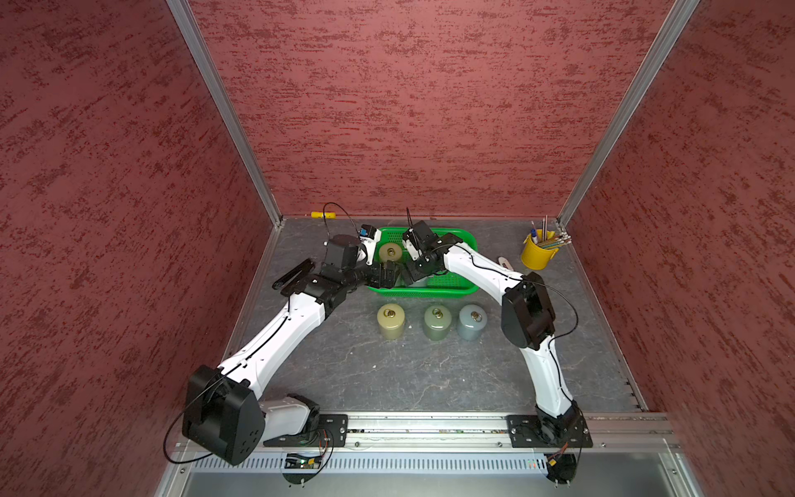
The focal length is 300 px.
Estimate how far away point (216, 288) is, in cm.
88.2
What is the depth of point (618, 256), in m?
0.96
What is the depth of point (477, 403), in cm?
80.1
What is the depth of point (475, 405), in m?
0.80
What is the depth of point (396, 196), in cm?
118.7
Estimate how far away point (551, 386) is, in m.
0.62
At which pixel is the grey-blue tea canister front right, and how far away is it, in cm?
(473, 319), 85.5 cm
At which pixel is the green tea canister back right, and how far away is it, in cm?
(438, 318), 86.0 cm
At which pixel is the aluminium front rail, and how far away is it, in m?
(429, 433), 0.768 m
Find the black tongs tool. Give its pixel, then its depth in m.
(294, 276), 1.026 m
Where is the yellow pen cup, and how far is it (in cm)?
(536, 257), 103.8 cm
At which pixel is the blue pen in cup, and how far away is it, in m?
(533, 233), 1.029 m
